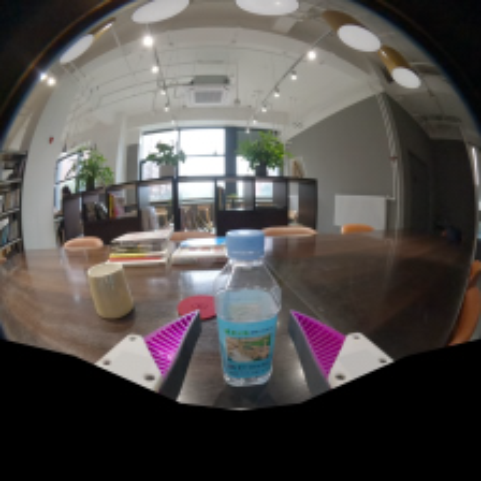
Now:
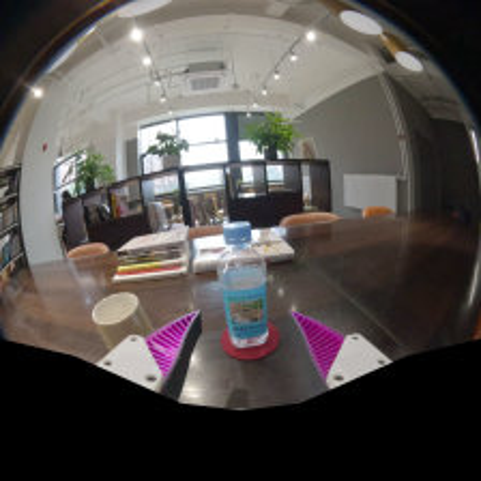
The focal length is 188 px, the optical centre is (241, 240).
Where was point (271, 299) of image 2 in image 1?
hidden
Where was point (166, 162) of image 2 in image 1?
[163, 170]
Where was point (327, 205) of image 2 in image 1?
[312, 222]
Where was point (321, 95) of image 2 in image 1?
[319, 115]
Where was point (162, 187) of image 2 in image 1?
[158, 195]
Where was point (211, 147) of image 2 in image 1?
[210, 159]
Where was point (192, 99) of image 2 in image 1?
[195, 111]
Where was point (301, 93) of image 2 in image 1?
[301, 112]
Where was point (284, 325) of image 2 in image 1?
hidden
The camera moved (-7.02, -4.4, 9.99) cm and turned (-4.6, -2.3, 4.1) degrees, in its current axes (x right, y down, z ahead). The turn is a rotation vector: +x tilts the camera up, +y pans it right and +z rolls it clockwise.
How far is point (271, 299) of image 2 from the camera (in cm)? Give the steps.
Match in image 1: hidden, so can't triangulate
Depth: about 35.6 cm
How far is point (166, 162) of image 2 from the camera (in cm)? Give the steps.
Match in image 1: (163, 170)
Lens distortion: too large to triangulate
Depth: about 157.5 cm
